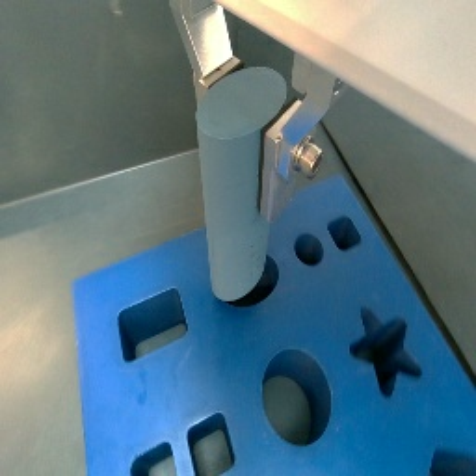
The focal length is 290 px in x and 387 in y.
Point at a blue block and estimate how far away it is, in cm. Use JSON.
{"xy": [138, 411], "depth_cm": 17.0}
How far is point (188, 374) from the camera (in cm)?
18.0
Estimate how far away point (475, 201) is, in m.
0.240
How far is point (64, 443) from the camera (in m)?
0.204
